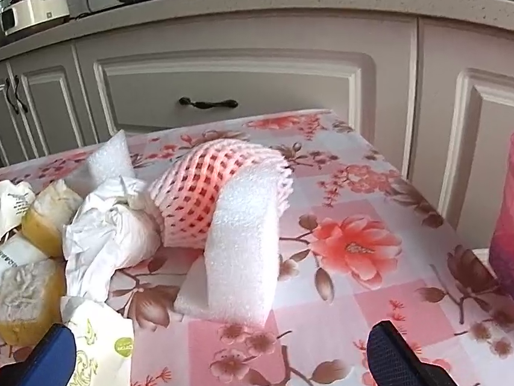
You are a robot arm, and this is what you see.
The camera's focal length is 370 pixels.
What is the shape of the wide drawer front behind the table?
Rectangular
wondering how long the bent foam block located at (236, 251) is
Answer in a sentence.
It's about 0.102 meters long.
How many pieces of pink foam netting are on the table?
One
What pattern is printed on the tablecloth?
The tablecloth has a floral pattern with blossoms, leaves and branches.
